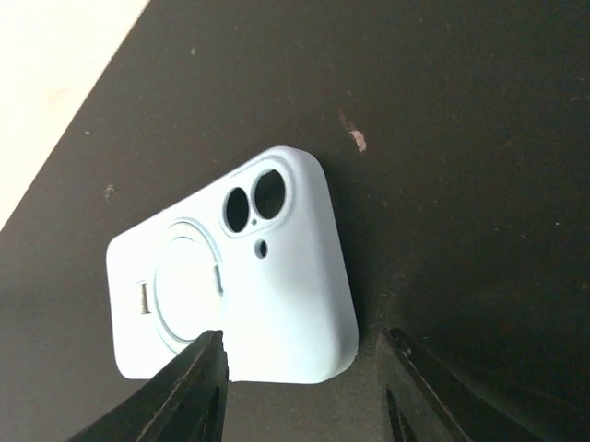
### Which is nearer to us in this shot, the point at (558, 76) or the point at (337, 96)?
Of the two, the point at (558, 76) and the point at (337, 96), the one nearest the camera is the point at (558, 76).

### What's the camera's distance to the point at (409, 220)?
The distance between the lens and the point at (409, 220) is 102 millimetres.

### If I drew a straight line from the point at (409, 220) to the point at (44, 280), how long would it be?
Taking depth into account, the point at (409, 220) and the point at (44, 280) are 340 millimetres apart.

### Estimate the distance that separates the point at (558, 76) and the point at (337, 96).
From the point at (558, 76) to the point at (337, 96) it is 60 millimetres.

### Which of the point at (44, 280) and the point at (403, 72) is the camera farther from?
Comparing how far the point at (44, 280) and the point at (403, 72) are from the camera, the farther is the point at (44, 280).

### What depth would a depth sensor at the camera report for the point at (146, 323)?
Measured from the camera, the point at (146, 323) is 167 millimetres away.

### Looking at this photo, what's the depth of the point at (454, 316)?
In camera coordinates, the point at (454, 316) has a depth of 94 millimetres.

